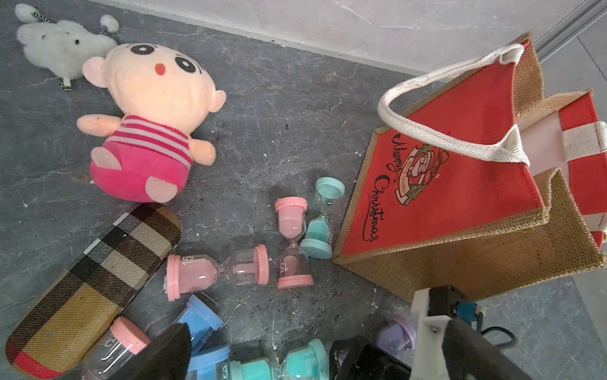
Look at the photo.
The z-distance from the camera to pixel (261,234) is 13.9 in.
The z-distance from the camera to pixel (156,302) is 11.5 in.
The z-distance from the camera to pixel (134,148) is 10.9 in.
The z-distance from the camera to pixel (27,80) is 13.3 in.
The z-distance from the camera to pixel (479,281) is 10.9 in.
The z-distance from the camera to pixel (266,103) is 17.3 in.
